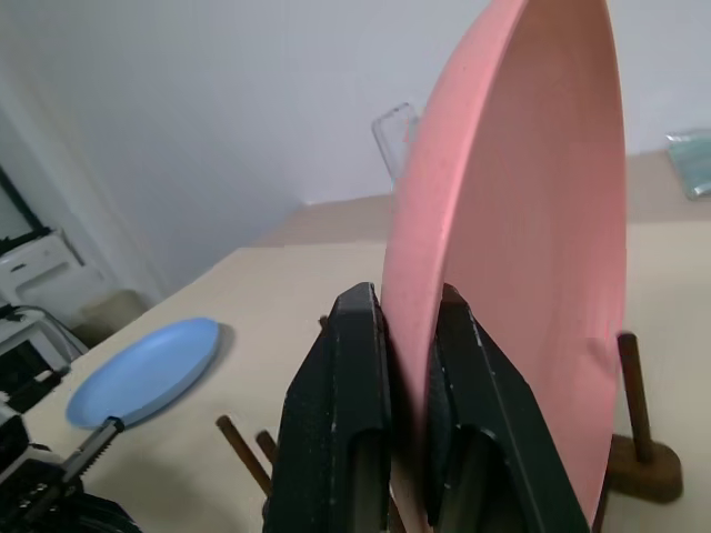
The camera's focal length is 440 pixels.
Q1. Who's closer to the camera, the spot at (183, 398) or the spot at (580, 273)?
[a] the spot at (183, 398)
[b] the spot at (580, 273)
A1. b

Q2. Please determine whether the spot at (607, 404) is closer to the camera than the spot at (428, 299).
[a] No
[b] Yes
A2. a

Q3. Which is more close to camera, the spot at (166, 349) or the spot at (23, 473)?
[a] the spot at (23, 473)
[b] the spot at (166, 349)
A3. a

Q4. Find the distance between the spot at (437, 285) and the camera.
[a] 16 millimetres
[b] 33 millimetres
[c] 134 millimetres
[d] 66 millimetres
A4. d

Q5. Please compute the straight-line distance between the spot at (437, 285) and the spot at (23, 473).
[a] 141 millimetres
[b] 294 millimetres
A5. b

